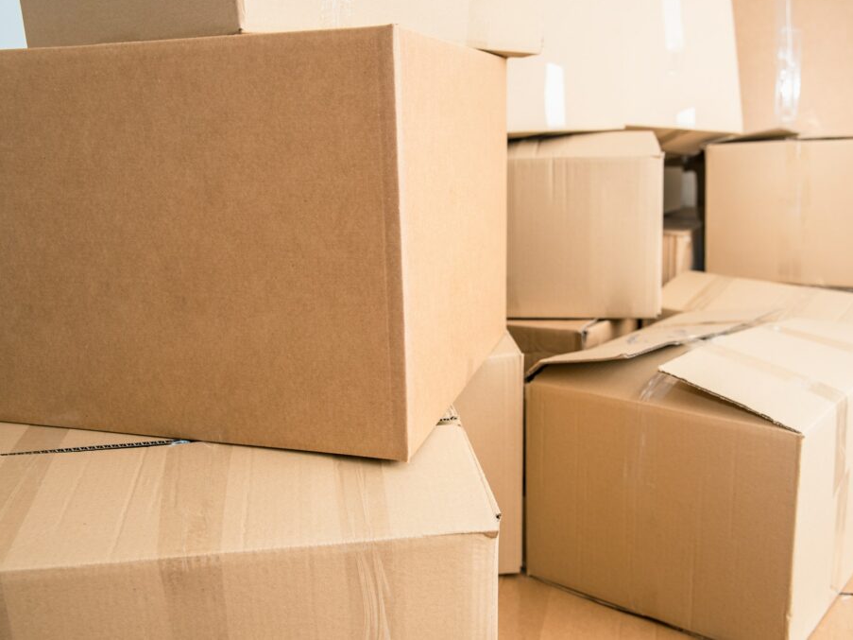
From this vantage point, how far off is the cardboard box at <500, 440> (feet)? Roughly is fine. Tell me briefly. Answer: Approximately 6 ft.
